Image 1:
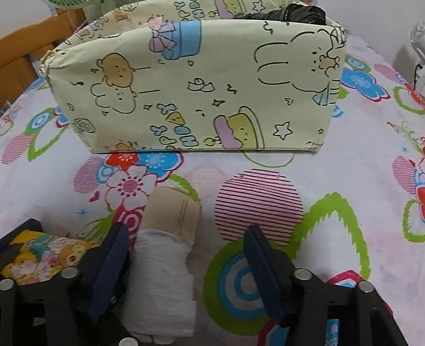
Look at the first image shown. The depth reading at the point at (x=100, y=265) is 3.1 inches.
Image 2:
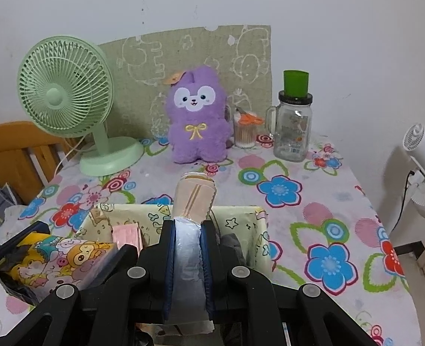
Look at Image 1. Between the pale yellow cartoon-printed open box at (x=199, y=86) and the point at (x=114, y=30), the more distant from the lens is the point at (x=114, y=30).
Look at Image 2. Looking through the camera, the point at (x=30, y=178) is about 28.2 inches away.
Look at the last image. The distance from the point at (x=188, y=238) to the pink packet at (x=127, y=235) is 6.8 inches.
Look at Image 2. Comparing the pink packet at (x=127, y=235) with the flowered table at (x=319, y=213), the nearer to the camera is the pink packet.
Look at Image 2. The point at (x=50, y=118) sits 14.1 inches from the camera.
